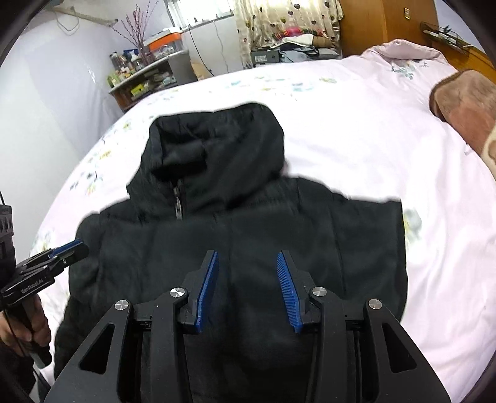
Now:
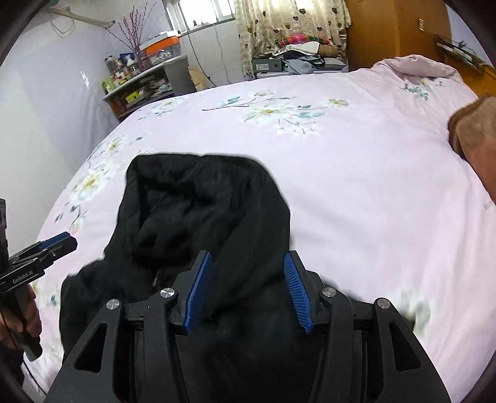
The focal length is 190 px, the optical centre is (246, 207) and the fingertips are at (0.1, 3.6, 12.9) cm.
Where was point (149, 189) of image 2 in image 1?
[168, 142]
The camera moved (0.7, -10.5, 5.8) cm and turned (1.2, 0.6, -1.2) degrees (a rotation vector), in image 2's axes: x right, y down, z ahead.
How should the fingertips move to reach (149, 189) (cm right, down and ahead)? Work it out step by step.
Same point in image 1: (168, 142)
Lens distortion: too large to triangulate
Depth by eye ≈ 30.3 cm
Right of the camera ≈ -17.0 cm
Down from the camera ≈ -3.1 cm
Offset = (right, down, depth) - fingertips = (-17.0, -3.1, 30.3) - (0.1, 3.6, 12.9) = (-17.1, -6.7, 17.4) cm
Between the fingers? no
